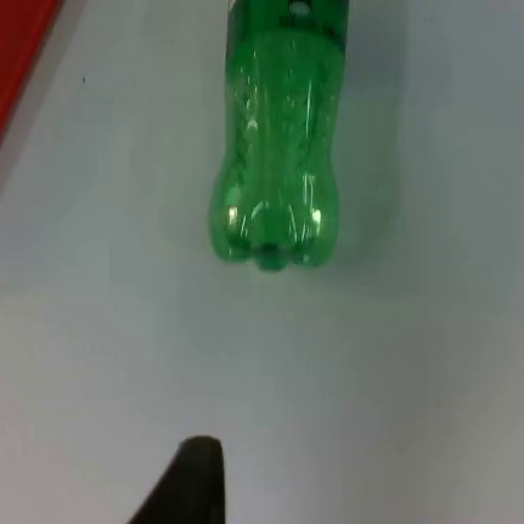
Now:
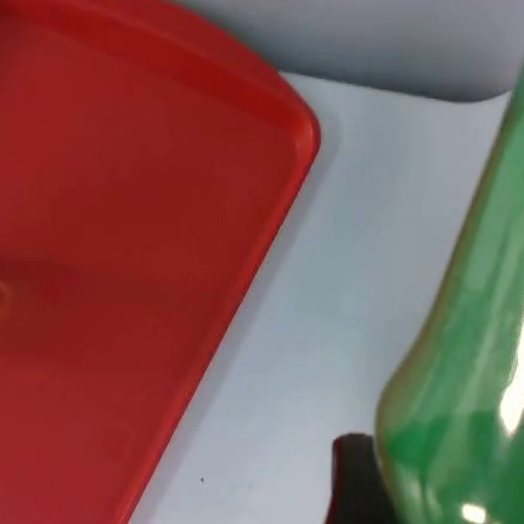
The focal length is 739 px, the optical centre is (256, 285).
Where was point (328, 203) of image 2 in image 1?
out of view
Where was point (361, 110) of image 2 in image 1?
out of view
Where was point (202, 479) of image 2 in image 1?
[78, 85]
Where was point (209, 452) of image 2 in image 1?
[83, 58]
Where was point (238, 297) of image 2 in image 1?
out of view
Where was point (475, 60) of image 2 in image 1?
out of view
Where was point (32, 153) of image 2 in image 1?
out of view
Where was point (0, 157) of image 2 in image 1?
out of view
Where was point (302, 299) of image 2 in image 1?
out of view
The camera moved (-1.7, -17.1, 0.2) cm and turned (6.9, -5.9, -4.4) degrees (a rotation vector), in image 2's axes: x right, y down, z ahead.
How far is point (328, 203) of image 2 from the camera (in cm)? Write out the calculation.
Same point in image 1: out of view, so can't triangulate
Depth ≈ 45.2 cm
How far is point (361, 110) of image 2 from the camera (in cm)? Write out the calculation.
Same point in image 1: out of view, so can't triangulate
Depth ≈ 46.7 cm
